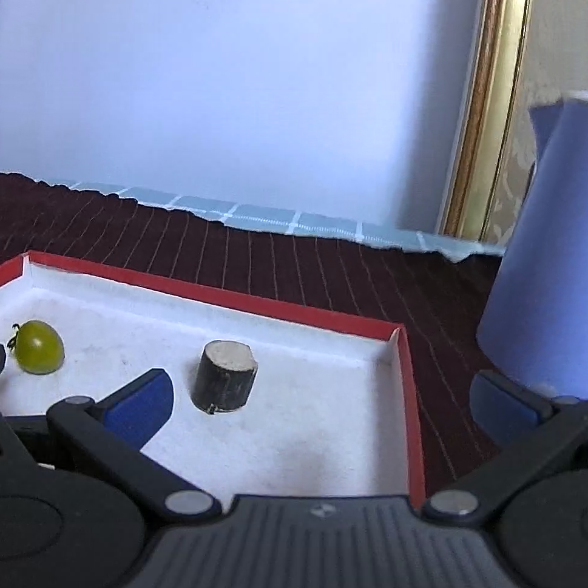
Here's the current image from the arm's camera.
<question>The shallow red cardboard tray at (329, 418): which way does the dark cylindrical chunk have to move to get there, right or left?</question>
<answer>right</answer>
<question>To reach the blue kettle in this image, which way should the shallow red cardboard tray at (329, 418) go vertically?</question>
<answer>up</answer>
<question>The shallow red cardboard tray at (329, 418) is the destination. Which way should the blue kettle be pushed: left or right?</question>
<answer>left</answer>
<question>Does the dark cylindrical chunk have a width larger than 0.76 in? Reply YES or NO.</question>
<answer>YES</answer>
